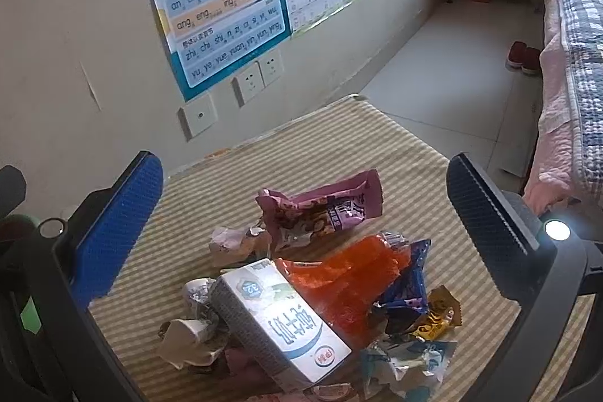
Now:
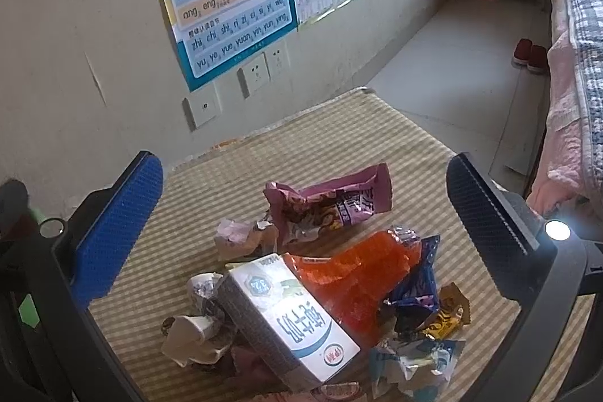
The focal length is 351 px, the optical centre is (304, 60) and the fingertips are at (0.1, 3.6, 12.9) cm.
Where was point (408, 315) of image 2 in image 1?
[398, 317]
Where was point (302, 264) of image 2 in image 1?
[294, 268]
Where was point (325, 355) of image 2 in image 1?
[316, 356]
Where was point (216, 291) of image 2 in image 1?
[210, 295]
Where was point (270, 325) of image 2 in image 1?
[262, 327]
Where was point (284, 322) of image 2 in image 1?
[276, 324]
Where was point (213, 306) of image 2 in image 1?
[207, 309]
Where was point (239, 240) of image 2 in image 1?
[233, 246]
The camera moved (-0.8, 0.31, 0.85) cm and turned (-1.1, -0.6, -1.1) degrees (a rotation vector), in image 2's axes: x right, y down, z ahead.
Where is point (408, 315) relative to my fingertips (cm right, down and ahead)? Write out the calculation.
In image 1: (398, 317)
Lens distortion: too large to triangulate
Depth ~ 21.5 cm
Right of the camera ~ 8.3 cm
Down from the camera ~ 20.2 cm
From the fingertips = (right, down, depth) - fingertips = (8.3, 20.2, 21.5) - (0.1, 3.6, 12.9) = (8.2, 16.6, 8.6) cm
Between the fingers? no
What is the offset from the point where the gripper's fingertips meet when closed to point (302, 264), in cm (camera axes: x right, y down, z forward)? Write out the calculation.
In image 1: (294, 268)
Lens distortion: too large to triangulate
Depth ~ 26.5 cm
Right of the camera ~ -0.1 cm
Down from the camera ~ 17.4 cm
From the fingertips = (right, down, depth) - fingertips = (-0.1, 17.4, 26.5) - (0.1, 3.6, 12.9) = (-0.2, 13.8, 13.6) cm
Between the fingers? no
